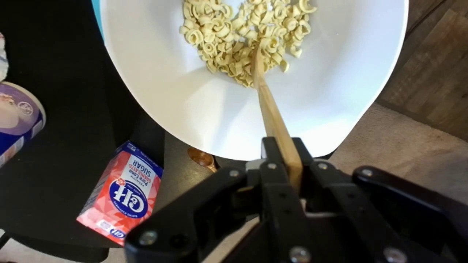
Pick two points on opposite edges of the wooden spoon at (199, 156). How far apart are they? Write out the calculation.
Real size ≈ 6.3 cm
Edge pixels: (187, 150), (214, 164)
Apparent size = sqrt((214 - 187)^2 + (164 - 150)^2) = 30 px
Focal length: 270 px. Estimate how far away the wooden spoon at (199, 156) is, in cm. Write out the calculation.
Depth = focal length * real size / apparent size = 270 * 6.3 / 30 = 56.7 cm
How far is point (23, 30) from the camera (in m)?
0.40
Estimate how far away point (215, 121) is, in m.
0.32
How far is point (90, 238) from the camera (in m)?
0.69
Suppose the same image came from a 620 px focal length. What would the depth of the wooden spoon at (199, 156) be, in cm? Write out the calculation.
Depth = focal length * real size / apparent size = 620 * 6.3 / 30 = 130.2 cm
